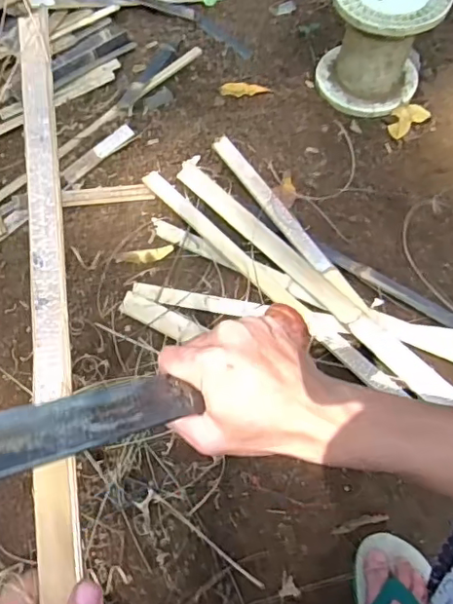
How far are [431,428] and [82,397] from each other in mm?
218

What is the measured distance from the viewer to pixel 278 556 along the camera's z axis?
775mm

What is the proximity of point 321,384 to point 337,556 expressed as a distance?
0.49 m

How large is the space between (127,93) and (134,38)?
18.9cm

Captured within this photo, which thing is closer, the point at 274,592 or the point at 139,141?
the point at 274,592

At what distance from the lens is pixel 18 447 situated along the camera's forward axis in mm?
306

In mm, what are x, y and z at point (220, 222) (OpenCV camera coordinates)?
(-14, -137, 982)

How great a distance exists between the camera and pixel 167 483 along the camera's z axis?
0.80 meters

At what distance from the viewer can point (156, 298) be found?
928mm

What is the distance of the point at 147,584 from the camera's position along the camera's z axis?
738mm

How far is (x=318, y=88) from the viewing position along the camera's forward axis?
121.6cm

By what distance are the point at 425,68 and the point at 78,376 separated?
0.99 m

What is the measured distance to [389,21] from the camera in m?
1.03

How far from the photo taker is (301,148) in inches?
44.75

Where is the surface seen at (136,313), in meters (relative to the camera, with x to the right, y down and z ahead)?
(-0.149, 0.019, 0.910)

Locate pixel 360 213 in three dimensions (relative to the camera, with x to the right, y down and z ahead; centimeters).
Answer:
(23.9, -16.0, 106.6)

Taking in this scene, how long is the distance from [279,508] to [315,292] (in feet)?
1.09

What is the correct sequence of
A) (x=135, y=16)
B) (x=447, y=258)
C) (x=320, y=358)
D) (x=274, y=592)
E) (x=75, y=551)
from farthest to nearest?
(x=135, y=16), (x=447, y=258), (x=320, y=358), (x=274, y=592), (x=75, y=551)

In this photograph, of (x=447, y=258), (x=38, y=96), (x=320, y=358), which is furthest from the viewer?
(x=447, y=258)

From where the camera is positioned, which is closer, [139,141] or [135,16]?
[139,141]

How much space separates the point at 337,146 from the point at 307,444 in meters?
0.87

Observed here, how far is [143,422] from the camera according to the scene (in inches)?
13.76
